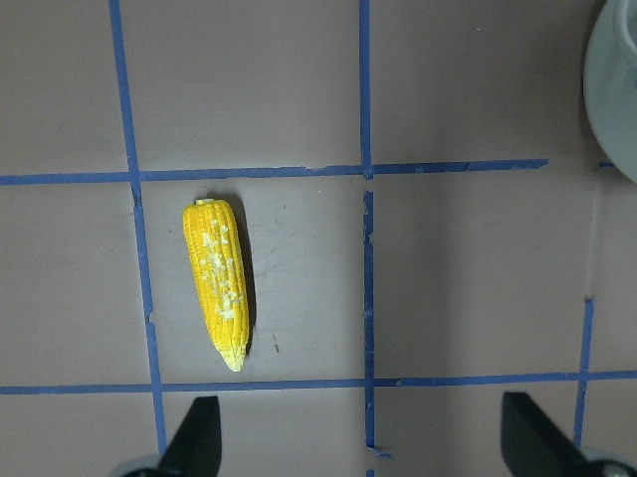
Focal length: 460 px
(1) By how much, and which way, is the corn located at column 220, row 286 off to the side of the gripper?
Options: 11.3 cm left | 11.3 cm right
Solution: 11.3 cm left
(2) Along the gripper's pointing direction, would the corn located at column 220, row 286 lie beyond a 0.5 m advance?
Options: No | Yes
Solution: No
